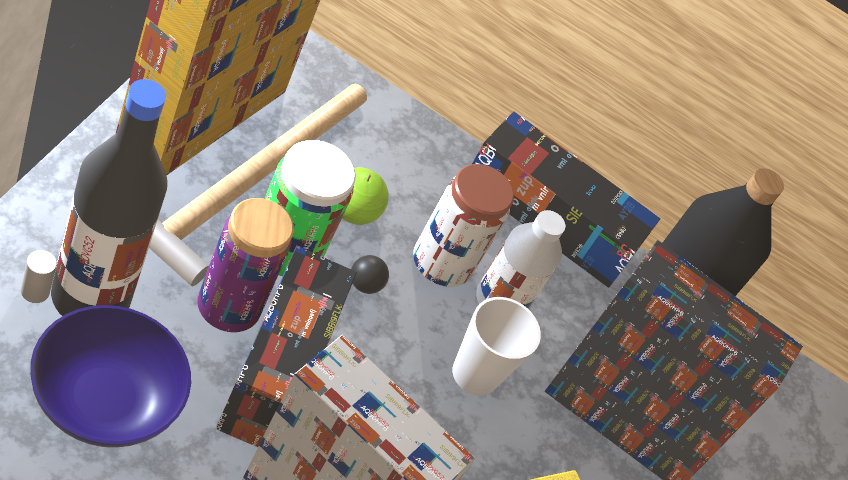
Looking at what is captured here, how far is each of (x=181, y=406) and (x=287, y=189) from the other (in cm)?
23.1

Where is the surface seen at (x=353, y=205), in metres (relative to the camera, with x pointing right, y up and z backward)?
(-0.072, 0.035, -1.614)

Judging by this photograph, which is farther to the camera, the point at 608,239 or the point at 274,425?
the point at 608,239

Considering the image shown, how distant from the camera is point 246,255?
4.682ft

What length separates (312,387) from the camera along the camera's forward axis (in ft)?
4.124

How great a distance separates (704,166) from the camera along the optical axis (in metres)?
2.120

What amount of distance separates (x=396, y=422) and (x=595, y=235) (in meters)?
0.487

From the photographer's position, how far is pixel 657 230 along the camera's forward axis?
7.332 feet

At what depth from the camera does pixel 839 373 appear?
7.352 ft

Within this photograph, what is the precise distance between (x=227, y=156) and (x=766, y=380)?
604mm

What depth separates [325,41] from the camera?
5.888ft

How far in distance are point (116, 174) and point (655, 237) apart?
3.601 ft

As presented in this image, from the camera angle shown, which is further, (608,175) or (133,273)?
(608,175)

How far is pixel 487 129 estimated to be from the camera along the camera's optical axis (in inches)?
89.32

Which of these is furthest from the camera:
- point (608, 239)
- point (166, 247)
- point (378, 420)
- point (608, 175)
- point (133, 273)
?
point (608, 175)

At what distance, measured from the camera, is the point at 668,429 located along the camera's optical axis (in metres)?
1.539

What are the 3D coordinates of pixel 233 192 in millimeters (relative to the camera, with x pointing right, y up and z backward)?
(-194, 48, -1600)
